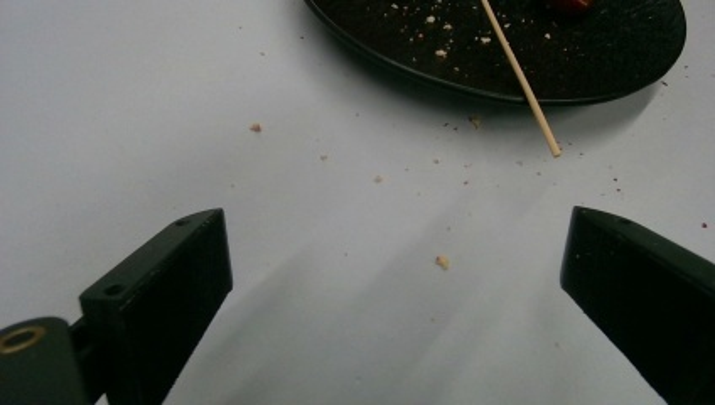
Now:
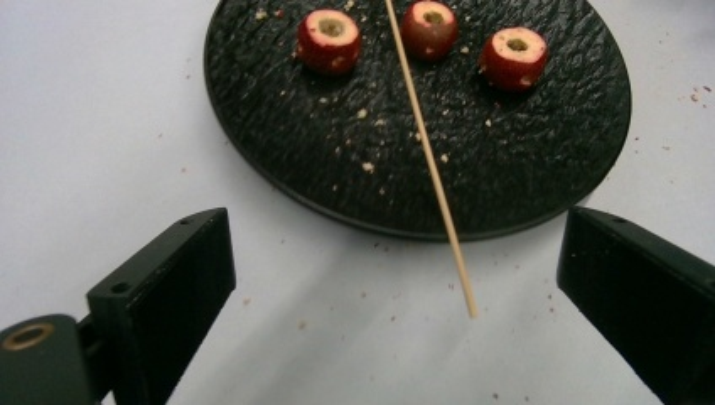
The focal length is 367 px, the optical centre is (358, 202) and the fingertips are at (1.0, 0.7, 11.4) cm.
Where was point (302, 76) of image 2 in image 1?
out of view
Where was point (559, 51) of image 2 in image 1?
out of view
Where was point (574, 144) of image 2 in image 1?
[633, 51]
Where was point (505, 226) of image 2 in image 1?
[576, 97]
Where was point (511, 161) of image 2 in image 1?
[573, 61]
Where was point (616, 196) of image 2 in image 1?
[671, 108]
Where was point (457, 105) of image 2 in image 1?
[517, 22]
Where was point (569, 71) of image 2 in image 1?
[621, 2]
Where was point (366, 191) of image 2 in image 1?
[443, 66]
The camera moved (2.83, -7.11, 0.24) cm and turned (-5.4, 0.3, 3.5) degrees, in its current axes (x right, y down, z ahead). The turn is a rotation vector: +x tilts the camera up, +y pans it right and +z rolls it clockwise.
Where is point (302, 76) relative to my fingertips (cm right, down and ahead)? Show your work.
In image 1: out of view, so can't triangulate
Estimated depth ≈ 18.2 cm
Right of the camera = (x − centre x) × depth / focal length = (302 − 358) × 18.2 / 367 = -2.8 cm
Down from the camera = (y − centre y) × depth / focal length = (76 − 202) × 18.2 / 367 = -6.2 cm
Offset = (right, down, depth) − fingertips = (-2.8, -6.2, 18.2) − (1.0, 0.7, 11.4) = (-3.8, -6.9, 6.8) cm
Between the fingers? no
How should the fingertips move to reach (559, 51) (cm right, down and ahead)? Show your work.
In image 1: out of view, so can't triangulate
Estimated depth ≈ 19.6 cm
Right of the camera ≈ 10.8 cm
Down from the camera ≈ -8.2 cm
Offset = (right, down, depth) − fingertips = (10.8, -8.2, 19.6) − (1.0, 0.7, 11.4) = (9.8, -8.9, 8.2) cm
Between the fingers? no
